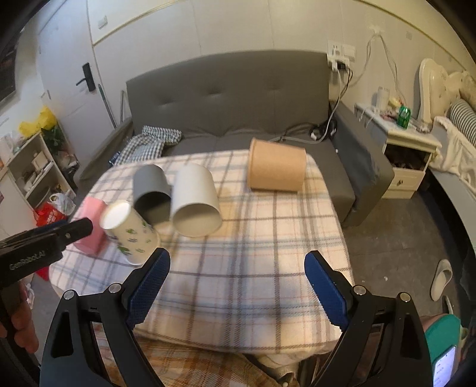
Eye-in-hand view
If the brown paper cup at pixel (276,167) is struck on the side facing toward the grey cup at pixel (151,188), which way does it get knocked from the camera's view, left or right?
A) right
B) left
A) right
Splitting the picture with one vertical line so the grey cup at pixel (151,188) and the brown paper cup at pixel (276,167) land on different sides, which side gets the grey cup at pixel (151,188): right or left?
A) left
B) right
A) left
